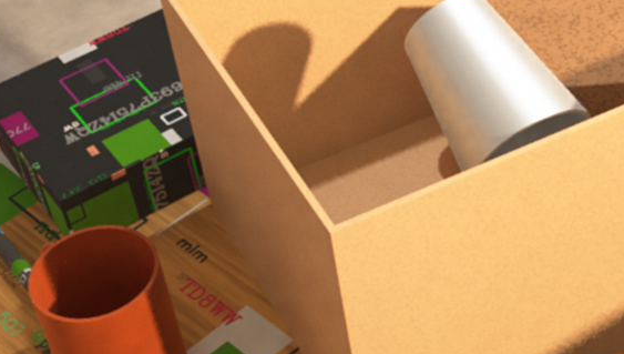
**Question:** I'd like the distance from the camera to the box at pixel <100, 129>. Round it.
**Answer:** Looking through the camera, the box at pixel <100, 129> is about 117 cm away.

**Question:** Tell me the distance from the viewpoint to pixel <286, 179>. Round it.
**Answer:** As far as I can tell, pixel <286, 179> is 86 cm from the camera.

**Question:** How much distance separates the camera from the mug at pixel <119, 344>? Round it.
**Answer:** The photo places the mug at pixel <119, 344> at a depth of 95 cm.

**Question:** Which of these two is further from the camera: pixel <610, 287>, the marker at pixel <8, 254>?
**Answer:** Of the pair pixel <610, 287> and the marker at pixel <8, 254>, the one farther out is the marker at pixel <8, 254>.

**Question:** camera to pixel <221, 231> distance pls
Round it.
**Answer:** Seen from the camera, pixel <221, 231> lies at a depth of 114 cm.

